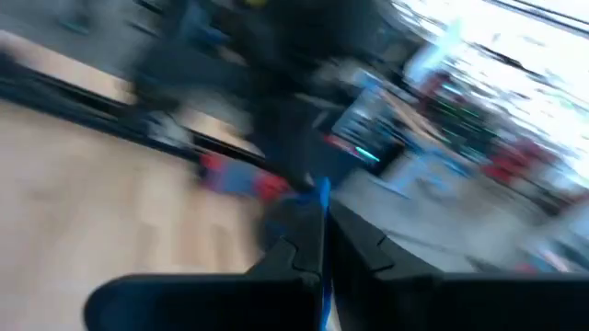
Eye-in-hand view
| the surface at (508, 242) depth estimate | 388 centimeters |
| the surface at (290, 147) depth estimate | 21 centimeters |
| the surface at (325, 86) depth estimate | 21 centimeters |
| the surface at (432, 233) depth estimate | 341 centimeters |
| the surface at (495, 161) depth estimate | 383 centimeters |
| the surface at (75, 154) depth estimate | 41 centimeters |
